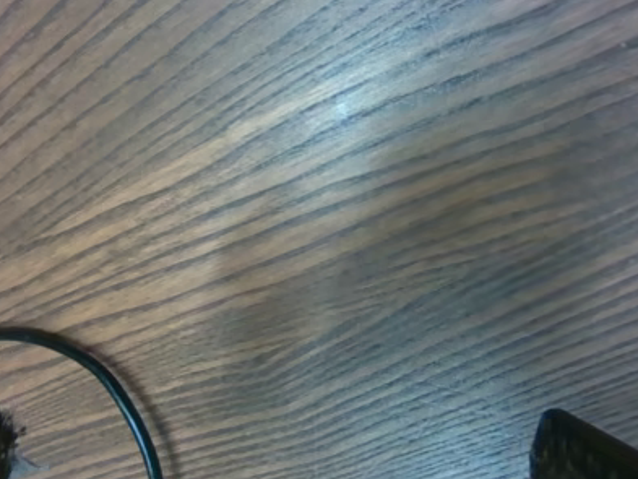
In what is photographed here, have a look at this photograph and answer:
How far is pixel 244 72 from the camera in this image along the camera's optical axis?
165 millimetres

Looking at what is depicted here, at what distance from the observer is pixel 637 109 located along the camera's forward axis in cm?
14.7

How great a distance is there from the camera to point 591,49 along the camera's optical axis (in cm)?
14.6

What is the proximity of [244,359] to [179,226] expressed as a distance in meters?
0.05

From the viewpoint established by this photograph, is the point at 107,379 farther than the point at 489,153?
Yes

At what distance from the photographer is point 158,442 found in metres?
0.20

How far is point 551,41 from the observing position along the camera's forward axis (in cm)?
14.8

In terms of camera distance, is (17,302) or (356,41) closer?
(356,41)

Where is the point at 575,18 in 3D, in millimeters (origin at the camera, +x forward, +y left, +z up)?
(146, -68, 59)

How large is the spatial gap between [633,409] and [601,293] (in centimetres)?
3.7

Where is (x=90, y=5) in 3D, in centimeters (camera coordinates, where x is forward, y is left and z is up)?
(17.0, 7.6, 7.8)

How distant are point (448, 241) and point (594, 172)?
0.04m

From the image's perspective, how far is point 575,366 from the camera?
0.534 ft

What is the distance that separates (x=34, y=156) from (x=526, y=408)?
0.19 metres

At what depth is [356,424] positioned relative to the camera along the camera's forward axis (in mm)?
180

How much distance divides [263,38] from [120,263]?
9.3 centimetres

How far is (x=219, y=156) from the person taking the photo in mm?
171

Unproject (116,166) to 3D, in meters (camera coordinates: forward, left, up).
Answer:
(0.179, 0.071, 0.025)

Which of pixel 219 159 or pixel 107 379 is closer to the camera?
pixel 219 159

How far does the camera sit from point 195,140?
17.2cm

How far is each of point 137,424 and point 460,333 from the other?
0.12 meters
